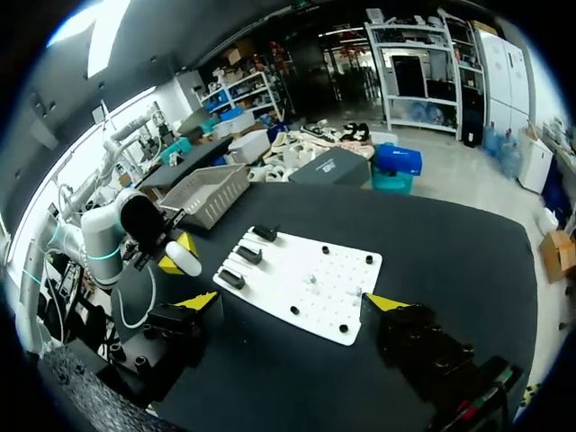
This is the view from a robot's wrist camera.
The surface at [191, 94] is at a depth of 354 centimetres.
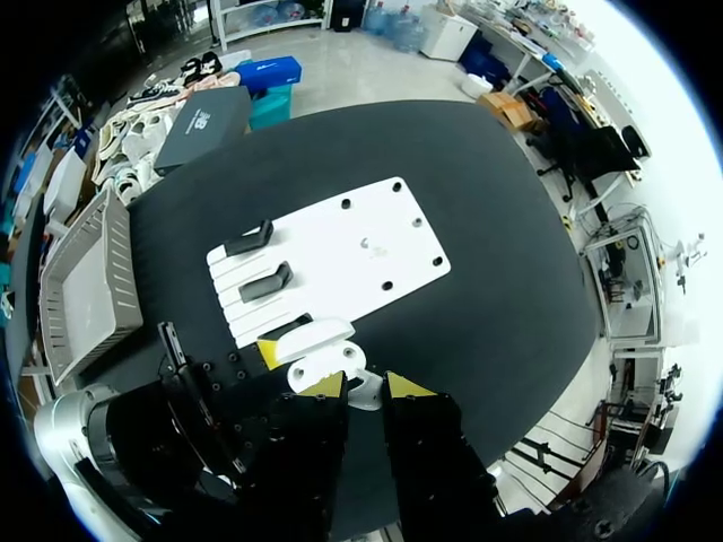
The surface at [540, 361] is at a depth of 34 centimetres.
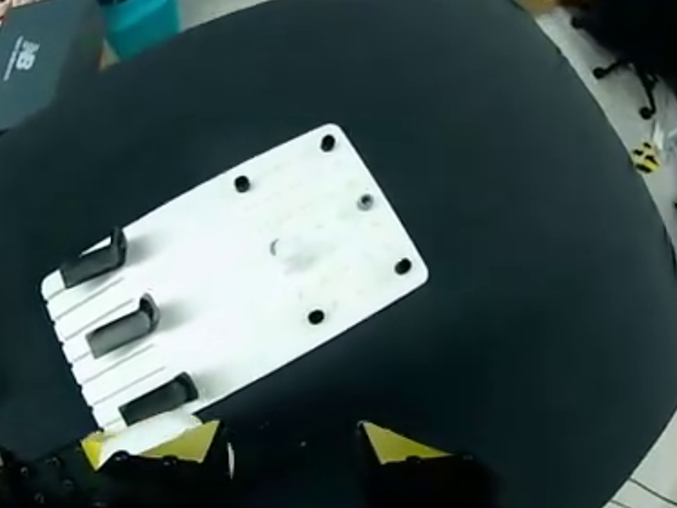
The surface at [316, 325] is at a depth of 29 centimetres.
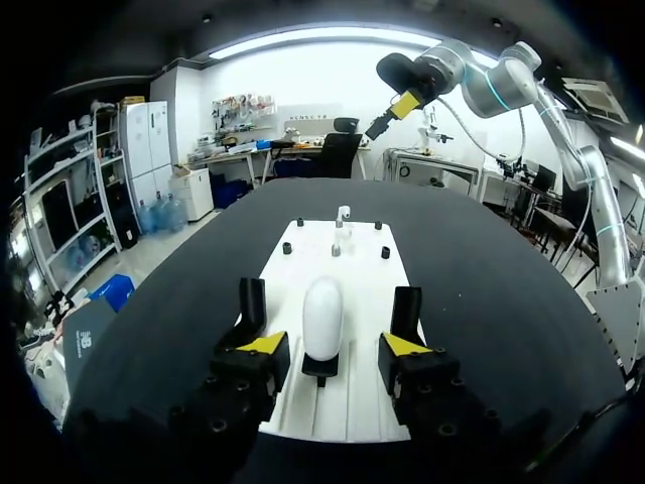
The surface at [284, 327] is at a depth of 16 centimetres.
